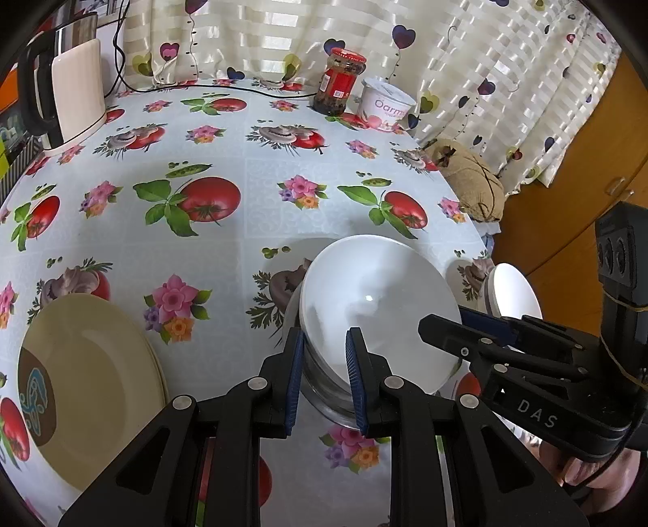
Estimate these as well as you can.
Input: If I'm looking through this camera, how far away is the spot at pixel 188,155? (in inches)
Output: 10.0 inches.
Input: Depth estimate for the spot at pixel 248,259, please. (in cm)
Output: 21.1 centimetres.
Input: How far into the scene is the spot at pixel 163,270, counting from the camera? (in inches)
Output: 7.1 inches.
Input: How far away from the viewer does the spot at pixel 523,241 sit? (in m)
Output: 0.750 metres.
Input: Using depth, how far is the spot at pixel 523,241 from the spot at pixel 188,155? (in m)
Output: 1.088 metres.
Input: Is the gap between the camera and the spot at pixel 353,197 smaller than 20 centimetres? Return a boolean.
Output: False
